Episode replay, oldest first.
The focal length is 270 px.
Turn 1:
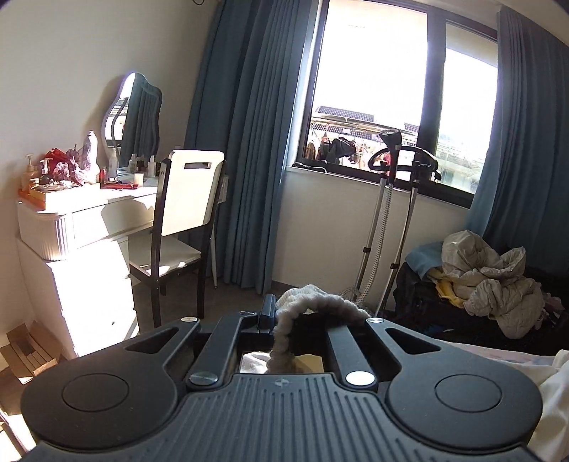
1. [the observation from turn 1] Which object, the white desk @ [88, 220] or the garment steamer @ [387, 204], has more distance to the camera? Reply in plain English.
The more distant is the garment steamer.
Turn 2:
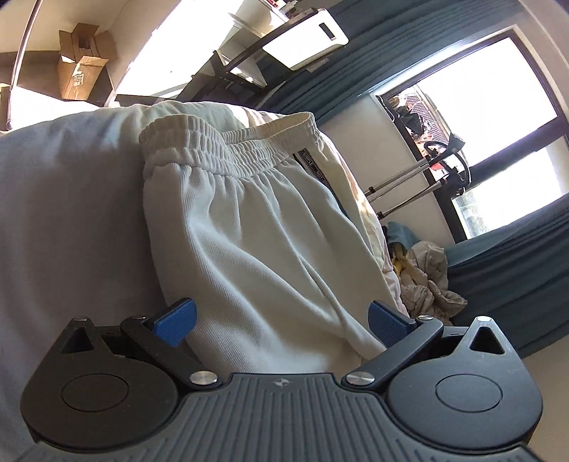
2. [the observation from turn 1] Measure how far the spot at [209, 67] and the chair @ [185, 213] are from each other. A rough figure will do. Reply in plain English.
roughly 110cm
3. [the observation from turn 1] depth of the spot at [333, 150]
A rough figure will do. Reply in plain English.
I'd say 169cm.
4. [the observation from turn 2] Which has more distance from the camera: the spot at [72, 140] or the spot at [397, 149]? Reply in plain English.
The spot at [397, 149], by depth.
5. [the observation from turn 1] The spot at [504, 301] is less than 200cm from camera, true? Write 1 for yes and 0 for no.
1
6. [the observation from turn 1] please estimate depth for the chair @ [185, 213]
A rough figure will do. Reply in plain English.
The camera is 105cm from the chair @ [185, 213].
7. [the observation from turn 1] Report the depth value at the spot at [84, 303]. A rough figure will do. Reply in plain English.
Somewhere near 70cm.
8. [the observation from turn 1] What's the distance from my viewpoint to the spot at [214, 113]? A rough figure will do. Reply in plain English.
Roughly 154cm.
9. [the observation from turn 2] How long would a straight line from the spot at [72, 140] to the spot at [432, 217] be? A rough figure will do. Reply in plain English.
Close to 190cm.
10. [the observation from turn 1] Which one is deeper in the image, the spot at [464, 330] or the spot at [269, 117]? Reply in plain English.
The spot at [269, 117] is farther.
